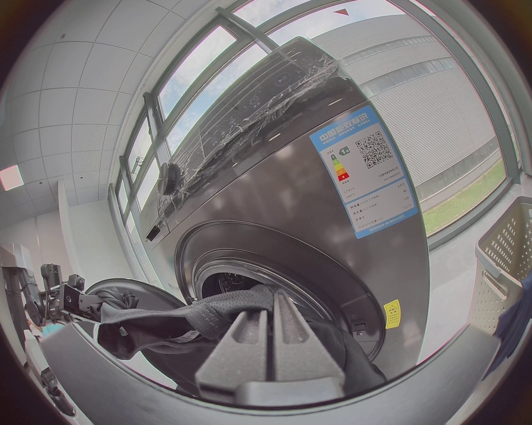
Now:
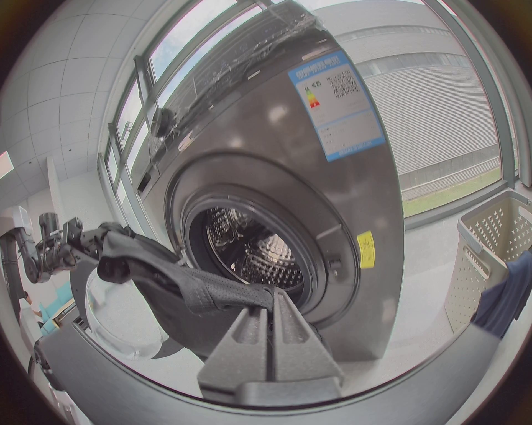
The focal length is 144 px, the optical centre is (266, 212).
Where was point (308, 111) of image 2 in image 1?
[335, 185]
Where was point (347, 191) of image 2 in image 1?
[375, 266]
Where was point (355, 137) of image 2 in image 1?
[386, 210]
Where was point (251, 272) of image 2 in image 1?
hidden
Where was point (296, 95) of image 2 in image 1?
[321, 165]
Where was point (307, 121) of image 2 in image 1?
[334, 194]
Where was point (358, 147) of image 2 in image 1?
[389, 221]
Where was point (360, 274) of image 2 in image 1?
[384, 333]
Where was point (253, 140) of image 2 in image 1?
[270, 212]
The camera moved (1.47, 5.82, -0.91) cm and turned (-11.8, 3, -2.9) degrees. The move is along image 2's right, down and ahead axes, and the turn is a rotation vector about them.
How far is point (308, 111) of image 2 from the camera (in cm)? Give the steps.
In image 1: (335, 185)
Lens distortion: too large to triangulate
Depth ≈ 13.1 cm
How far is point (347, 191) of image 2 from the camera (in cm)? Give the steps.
In image 1: (375, 266)
Lens distortion: too large to triangulate
Depth ≈ 14.7 cm
